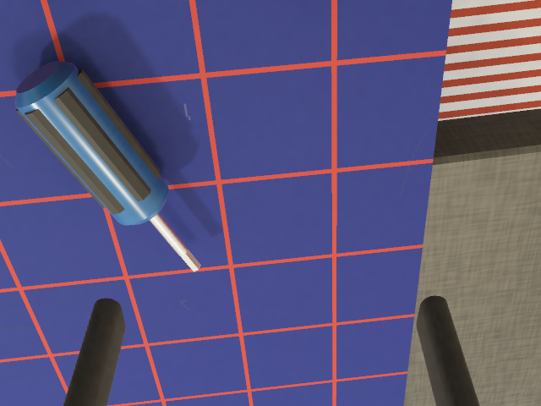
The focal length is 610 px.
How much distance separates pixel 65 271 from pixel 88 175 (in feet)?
0.232

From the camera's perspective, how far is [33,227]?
234 mm

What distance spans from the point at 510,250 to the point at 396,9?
126 millimetres

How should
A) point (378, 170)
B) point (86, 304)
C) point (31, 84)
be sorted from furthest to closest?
point (86, 304) > point (378, 170) > point (31, 84)

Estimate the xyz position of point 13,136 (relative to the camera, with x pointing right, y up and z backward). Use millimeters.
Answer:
(-88, 23, -209)

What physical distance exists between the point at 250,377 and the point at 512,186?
0.507 feet

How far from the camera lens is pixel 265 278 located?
0.261 metres

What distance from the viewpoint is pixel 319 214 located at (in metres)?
0.242

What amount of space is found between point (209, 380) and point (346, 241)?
0.107m

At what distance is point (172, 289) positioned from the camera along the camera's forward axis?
26.0 cm

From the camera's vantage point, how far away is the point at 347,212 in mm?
242

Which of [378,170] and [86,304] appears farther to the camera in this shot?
[86,304]

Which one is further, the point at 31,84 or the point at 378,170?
the point at 378,170

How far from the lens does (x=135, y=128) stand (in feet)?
0.693

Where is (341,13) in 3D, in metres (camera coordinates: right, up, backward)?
(0.022, 0.060, -0.192)

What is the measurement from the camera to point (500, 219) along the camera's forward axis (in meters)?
0.252

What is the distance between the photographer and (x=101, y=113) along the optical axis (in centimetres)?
19.0
